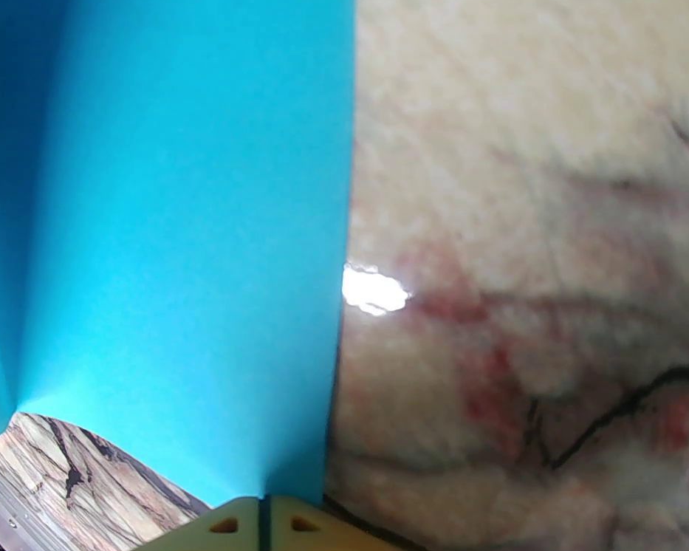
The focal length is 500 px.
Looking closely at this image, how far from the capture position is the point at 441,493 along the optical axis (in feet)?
0.227

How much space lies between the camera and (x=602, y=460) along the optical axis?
54 millimetres

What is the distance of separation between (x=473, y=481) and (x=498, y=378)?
19 mm

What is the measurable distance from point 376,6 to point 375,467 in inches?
2.49

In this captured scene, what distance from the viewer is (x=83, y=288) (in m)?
0.087

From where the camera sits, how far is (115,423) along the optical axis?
106 mm

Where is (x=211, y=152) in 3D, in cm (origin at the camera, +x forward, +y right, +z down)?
(6.1, -1.7, -1.6)

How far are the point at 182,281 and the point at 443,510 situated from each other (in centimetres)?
5.5

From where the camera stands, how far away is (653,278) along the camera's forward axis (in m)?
0.044

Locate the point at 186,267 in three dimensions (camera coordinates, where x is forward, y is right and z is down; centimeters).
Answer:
(7.2, -2.4, -0.1)

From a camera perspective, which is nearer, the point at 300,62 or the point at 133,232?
the point at 300,62

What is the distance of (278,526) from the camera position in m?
0.075

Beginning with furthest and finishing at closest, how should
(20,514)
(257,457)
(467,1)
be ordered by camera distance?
(20,514) > (257,457) > (467,1)

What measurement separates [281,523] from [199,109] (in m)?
0.066

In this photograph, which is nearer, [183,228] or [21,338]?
[183,228]

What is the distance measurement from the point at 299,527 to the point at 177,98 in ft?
0.233

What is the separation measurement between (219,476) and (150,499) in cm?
4.5

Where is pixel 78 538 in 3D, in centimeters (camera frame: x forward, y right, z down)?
(20.0, -13.0, 13.7)

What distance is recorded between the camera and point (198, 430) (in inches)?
3.54

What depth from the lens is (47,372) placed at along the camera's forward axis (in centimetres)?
11.0

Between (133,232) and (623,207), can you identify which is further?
(133,232)

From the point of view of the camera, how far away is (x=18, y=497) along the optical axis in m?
0.248

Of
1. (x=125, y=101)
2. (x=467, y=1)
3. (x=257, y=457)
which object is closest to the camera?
(x=467, y=1)
